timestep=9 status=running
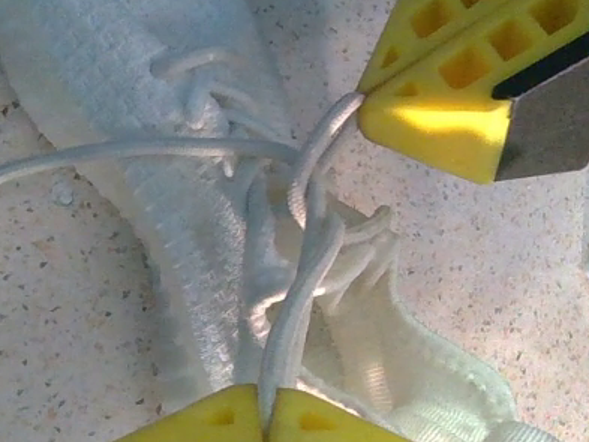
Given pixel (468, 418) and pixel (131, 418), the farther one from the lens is pixel (131, 418).
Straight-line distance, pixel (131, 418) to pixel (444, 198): 18.2 cm.
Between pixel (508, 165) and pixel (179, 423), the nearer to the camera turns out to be pixel (179, 423).
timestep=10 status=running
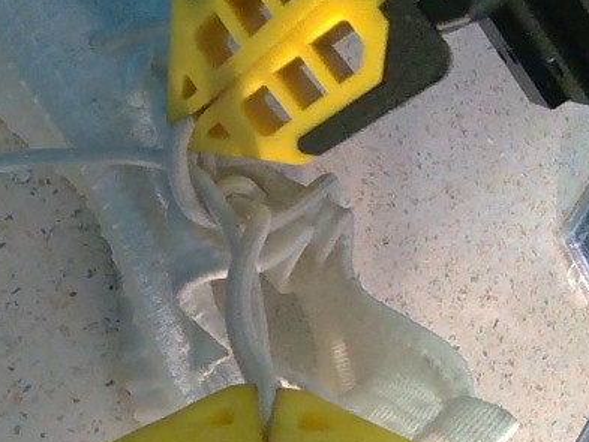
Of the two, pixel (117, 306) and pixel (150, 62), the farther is pixel (117, 306).
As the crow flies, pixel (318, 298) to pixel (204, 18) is 8.4 cm.
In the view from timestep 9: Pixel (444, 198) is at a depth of 29.8 cm.
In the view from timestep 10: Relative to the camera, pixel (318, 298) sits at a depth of 17.0 cm.
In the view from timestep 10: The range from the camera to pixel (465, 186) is 31.3 cm.
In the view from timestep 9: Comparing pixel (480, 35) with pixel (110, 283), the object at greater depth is pixel (110, 283).
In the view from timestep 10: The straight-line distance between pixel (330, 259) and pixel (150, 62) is 7.6 cm.
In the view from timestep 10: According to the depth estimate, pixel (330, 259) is 16.7 cm from the camera.
